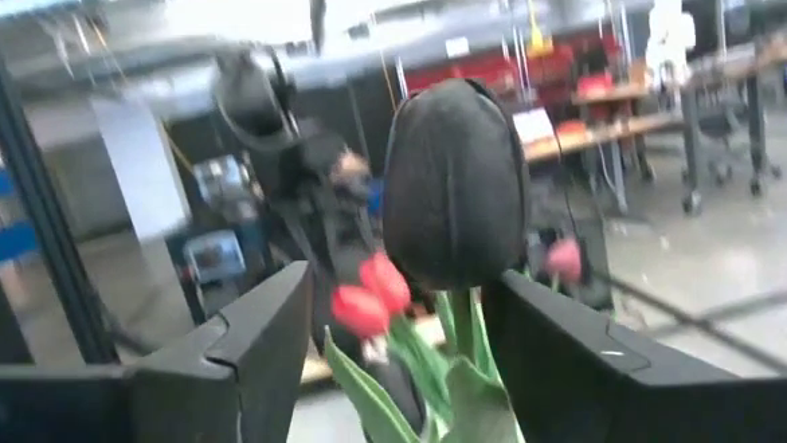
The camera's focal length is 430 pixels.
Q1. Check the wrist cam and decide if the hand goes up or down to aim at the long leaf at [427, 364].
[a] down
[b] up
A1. a

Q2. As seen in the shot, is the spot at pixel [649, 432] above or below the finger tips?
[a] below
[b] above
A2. a

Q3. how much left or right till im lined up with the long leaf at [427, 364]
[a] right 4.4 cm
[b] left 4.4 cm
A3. a

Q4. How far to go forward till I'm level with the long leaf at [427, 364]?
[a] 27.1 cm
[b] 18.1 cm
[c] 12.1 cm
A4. b

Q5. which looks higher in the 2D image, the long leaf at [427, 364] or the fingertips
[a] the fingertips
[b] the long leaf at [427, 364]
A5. a

